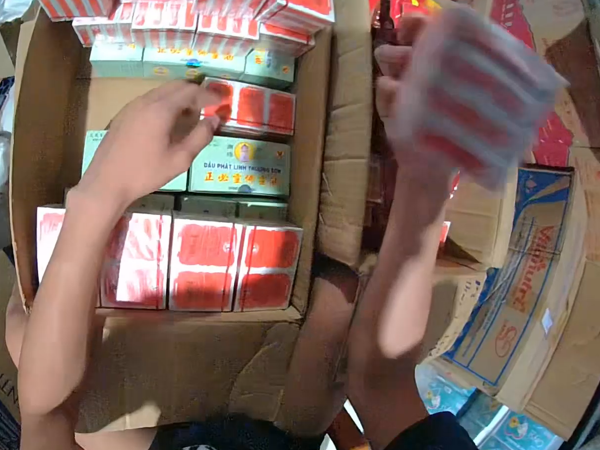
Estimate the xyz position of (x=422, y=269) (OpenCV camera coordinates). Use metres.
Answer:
(0.122, 0.042, 0.283)

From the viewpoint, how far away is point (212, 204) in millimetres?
377

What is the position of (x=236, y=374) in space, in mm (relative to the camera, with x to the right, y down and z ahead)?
(-79, 194, 358)

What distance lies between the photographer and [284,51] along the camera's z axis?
1.287 ft

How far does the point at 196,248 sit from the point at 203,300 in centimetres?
6.6

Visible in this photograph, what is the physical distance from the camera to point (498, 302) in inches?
20.58

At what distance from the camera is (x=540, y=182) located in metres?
0.567

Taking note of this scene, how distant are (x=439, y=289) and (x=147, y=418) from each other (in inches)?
16.52

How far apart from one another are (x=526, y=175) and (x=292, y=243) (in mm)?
632

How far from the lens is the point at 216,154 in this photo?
14.76 inches

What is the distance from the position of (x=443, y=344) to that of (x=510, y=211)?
26.5 centimetres

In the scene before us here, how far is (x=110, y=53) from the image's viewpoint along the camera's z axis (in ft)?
0.959

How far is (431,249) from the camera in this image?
0.930ft

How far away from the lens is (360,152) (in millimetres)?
316

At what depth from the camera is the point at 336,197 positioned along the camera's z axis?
0.342 metres

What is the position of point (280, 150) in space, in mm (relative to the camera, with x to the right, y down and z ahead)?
(-25, -103, 417)

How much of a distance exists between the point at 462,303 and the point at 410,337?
0.659 feet
